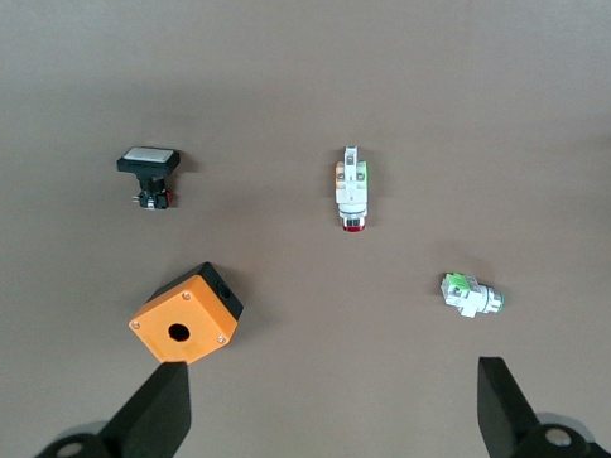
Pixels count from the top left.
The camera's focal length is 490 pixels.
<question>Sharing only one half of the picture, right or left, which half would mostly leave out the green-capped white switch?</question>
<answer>left</answer>
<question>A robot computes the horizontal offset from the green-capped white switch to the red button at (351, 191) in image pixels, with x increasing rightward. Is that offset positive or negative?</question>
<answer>negative</answer>
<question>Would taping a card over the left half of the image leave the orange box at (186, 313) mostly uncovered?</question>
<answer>no</answer>
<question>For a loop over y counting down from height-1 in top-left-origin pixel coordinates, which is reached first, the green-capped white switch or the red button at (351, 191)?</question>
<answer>the green-capped white switch</answer>
